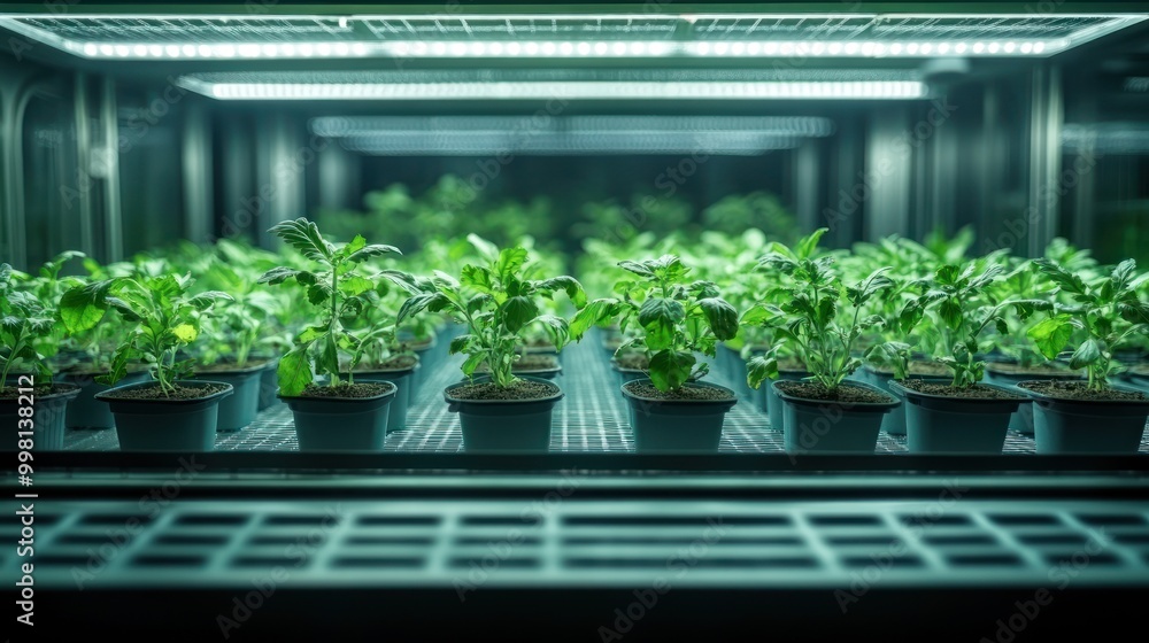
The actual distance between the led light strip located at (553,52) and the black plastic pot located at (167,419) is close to 19.0 inches.
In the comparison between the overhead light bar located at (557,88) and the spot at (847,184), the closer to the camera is the overhead light bar located at (557,88).
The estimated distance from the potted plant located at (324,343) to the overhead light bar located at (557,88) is 24.2 inches.
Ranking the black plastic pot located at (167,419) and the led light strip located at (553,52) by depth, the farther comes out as the led light strip.
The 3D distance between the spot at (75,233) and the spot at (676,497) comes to 37.7 inches.
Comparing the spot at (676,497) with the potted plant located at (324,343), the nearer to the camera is the spot at (676,497).
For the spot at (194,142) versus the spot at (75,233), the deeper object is the spot at (194,142).
